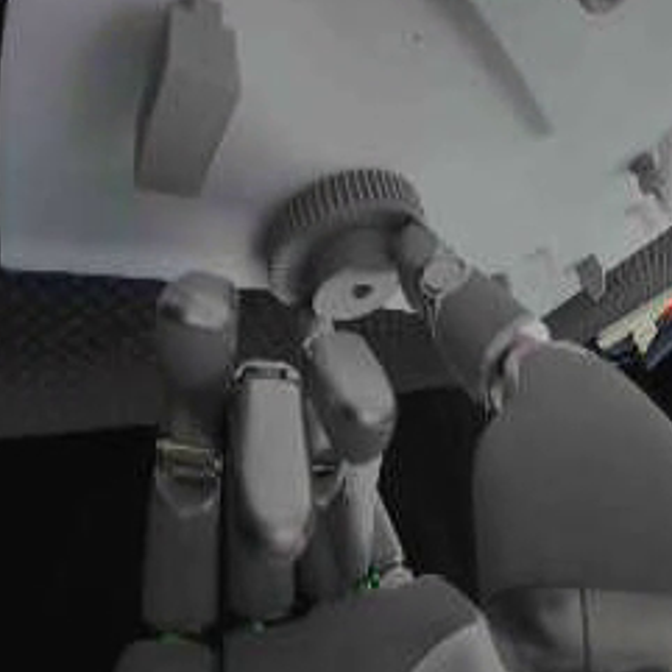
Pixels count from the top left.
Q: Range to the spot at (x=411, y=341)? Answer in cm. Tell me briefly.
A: The depth of the spot at (x=411, y=341) is 27.4 centimeters.
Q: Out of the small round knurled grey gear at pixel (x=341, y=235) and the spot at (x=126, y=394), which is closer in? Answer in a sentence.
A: Of the two, the small round knurled grey gear at pixel (x=341, y=235) and the spot at (x=126, y=394), the one nearest the camera is the small round knurled grey gear at pixel (x=341, y=235).
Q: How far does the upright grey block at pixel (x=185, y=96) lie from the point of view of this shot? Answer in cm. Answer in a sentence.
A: The upright grey block at pixel (x=185, y=96) has a depth from the camera of 5.1 centimeters.
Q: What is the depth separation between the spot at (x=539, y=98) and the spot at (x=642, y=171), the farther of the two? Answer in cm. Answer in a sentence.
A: Relative to the camera, the spot at (x=642, y=171) is deeper than the spot at (x=539, y=98) by 4.8 centimeters.
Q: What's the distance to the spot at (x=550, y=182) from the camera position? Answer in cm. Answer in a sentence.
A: The distance from the camera to the spot at (x=550, y=182) is 14.5 centimeters.
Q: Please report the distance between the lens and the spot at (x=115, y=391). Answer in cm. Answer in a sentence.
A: Measured from the camera, the spot at (x=115, y=391) is 18.6 centimeters away.
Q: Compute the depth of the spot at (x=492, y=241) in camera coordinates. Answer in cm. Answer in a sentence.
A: From the viewpoint of this photo, the spot at (x=492, y=241) is 17.8 centimeters away.
